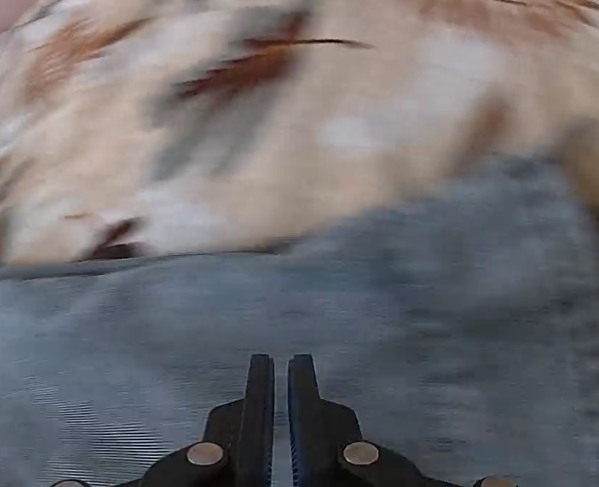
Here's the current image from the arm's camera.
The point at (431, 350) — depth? About 5.6 in
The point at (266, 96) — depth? About 9.5 in
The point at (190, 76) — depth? About 10.8 in
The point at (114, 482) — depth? About 5.8 in
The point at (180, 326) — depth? About 6.8 in
